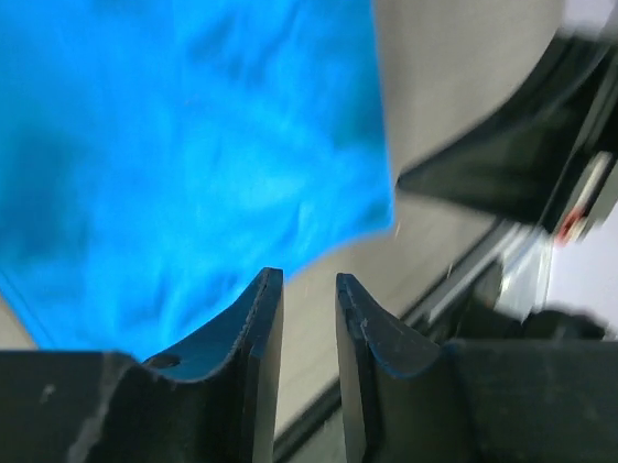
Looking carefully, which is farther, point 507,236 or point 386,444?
point 507,236

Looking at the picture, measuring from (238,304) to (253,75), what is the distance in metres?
0.163

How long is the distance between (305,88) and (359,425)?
22.2 centimetres

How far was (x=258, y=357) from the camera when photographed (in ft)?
0.285

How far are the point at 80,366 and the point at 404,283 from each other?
406 mm

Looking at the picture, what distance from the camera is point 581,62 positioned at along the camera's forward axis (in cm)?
19.8

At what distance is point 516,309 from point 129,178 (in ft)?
2.134

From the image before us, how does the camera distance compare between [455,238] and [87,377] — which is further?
[455,238]

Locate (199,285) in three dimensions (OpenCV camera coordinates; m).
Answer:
(-0.062, 0.031, 0.249)

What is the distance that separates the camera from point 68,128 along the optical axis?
18.2cm

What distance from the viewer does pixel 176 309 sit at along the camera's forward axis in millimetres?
243

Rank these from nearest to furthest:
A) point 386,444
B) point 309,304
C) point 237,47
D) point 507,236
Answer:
point 386,444 → point 237,47 → point 309,304 → point 507,236

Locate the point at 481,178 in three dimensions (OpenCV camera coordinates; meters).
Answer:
(0.098, -0.030, 0.241)

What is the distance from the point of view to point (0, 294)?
0.185 m

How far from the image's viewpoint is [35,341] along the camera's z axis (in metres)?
0.199

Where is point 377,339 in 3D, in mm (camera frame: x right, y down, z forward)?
(13, 21, 84)

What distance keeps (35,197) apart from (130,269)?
5.5 centimetres

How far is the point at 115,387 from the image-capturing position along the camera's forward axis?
0.111ft

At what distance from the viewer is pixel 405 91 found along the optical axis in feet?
1.109

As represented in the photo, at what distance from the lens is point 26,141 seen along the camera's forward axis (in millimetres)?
173

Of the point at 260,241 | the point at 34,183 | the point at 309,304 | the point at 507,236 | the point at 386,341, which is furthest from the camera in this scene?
the point at 507,236

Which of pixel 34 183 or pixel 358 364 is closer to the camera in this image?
pixel 358 364

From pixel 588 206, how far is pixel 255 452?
0.698 feet
